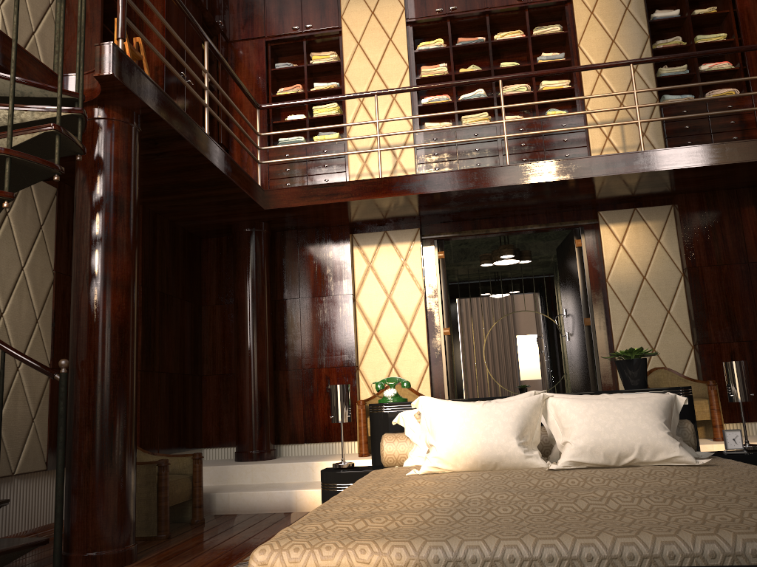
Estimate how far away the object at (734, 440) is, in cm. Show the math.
Opposite edges: (735, 429), (735, 453)
Physical size ~ 10.5 cm
Size in pixels = 453 - 429 = 24 px
Focal length ~ 660 px
Distance from the camera = focal length * physical size / size in pixels = 660 * 10.5 / 24 = 288.8 cm
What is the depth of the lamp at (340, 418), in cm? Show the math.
Opposite edges: (340, 384), (342, 469)
Physical size ~ 40.6 cm
Size in pixels = sqrt((342 - 340)**2 + (469 - 384)**2) = 85 px
Distance from the camera = focal length * physical size / size in pixels = 660 * 40.6 / 85 = 315.2 cm
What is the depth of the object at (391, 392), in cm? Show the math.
Opposite edges: (374, 386), (410, 386)
Physical size ~ 18.6 cm
Size in pixels = 410 - 374 = 36 px
Distance from the camera = focal length * physical size / size in pixels = 660 * 18.6 / 36 = 341.0 cm
